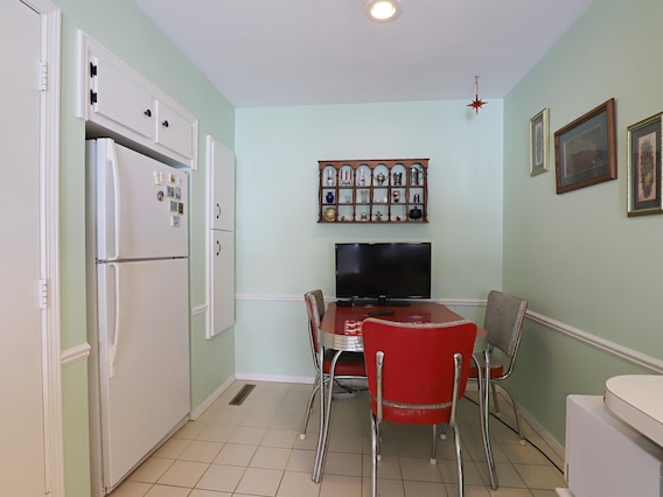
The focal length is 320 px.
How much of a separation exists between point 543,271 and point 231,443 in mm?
2486

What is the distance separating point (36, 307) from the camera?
1237 mm

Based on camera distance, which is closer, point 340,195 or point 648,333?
point 648,333

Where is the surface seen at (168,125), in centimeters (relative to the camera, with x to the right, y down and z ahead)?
(-109, -82, 207)

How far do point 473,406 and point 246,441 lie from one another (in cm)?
186

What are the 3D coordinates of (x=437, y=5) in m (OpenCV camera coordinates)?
(0.59, -1.38, 1.81)

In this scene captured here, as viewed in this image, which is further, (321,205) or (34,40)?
(321,205)

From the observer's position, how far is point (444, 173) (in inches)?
119

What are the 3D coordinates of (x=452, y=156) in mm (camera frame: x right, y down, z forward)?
(1126, -860, 3006)

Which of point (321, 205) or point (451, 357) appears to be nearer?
point (451, 357)

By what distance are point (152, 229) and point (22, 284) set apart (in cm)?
76

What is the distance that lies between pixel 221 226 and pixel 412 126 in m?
2.01

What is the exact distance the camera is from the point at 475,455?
6.73 ft

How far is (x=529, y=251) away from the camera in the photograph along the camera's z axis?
2508 mm

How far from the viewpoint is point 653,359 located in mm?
1426

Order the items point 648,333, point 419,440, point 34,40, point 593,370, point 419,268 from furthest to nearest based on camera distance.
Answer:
point 419,268
point 419,440
point 593,370
point 648,333
point 34,40

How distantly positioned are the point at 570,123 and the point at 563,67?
1.28 feet

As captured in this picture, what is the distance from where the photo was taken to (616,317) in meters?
1.65

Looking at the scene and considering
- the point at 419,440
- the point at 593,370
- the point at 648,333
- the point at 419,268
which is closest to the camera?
the point at 648,333

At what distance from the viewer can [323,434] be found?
1799mm

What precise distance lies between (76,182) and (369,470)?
7.20ft

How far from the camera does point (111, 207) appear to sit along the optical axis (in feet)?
5.09

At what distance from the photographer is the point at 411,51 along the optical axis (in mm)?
2247
